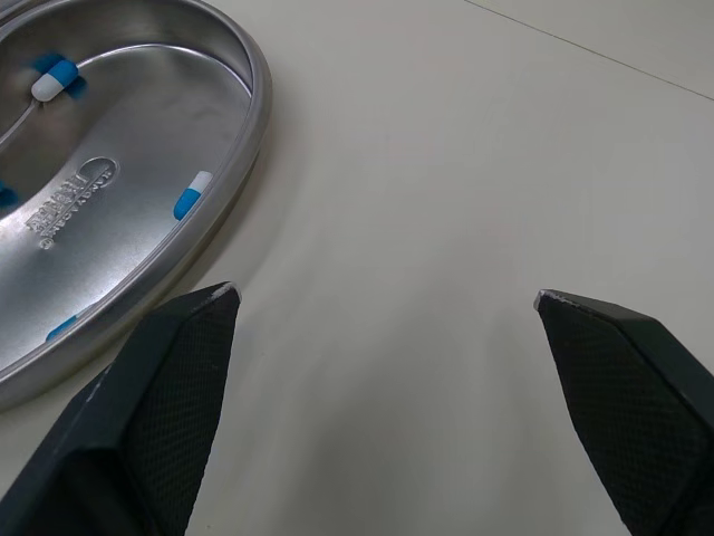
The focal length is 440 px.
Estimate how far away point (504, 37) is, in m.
0.197
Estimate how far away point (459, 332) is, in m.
0.127
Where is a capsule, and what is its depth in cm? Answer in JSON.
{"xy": [50, 84], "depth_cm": 17.3}
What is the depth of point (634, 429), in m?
0.068
